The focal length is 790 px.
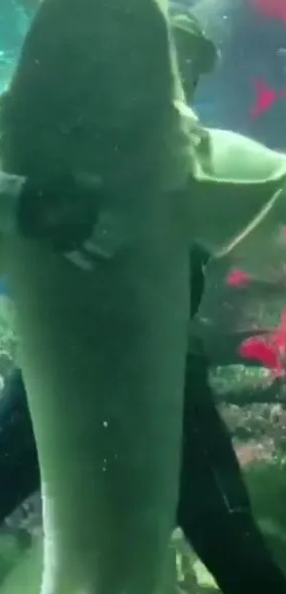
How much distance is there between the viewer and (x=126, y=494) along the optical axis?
1146mm

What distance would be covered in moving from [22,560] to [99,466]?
19 cm

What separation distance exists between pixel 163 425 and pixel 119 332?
151mm

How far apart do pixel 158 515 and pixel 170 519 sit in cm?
2

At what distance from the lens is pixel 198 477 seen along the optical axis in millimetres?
1172

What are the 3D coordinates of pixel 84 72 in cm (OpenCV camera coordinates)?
(-8, -30, 107)

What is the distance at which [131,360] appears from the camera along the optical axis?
113 centimetres

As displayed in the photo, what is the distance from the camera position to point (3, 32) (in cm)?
116

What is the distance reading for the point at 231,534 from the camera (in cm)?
118

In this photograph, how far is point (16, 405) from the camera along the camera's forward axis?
1175 millimetres

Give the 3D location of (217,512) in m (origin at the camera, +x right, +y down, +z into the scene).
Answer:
(0.11, 0.32, 1.18)

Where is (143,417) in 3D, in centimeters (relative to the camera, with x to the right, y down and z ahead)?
(0, 17, 114)

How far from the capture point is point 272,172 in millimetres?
1115

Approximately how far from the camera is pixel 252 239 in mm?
1153

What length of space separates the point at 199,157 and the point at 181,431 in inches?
15.7

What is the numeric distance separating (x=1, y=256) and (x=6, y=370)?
0.18 metres

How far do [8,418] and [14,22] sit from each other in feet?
1.88

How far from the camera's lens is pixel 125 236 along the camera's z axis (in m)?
1.12
